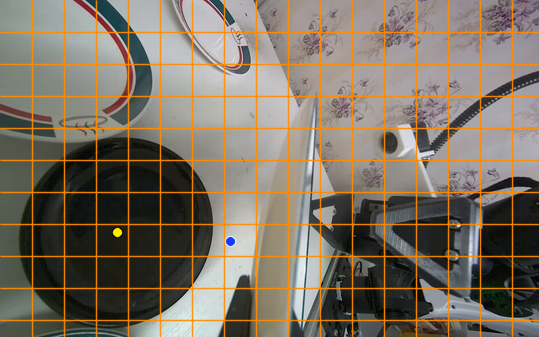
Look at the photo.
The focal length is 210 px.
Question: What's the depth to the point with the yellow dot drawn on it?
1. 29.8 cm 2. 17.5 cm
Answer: 2. 17.5 cm

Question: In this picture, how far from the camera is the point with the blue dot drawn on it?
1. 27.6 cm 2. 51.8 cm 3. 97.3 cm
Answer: 1. 27.6 cm

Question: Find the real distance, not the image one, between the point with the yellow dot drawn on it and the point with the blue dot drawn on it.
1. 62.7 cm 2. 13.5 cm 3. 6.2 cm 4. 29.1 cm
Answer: 2. 13.5 cm

